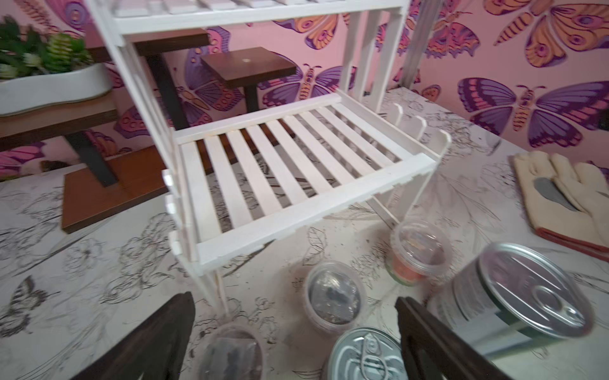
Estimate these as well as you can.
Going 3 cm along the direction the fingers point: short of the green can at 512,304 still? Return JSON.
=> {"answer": true}
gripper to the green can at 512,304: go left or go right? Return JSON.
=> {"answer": "right"}
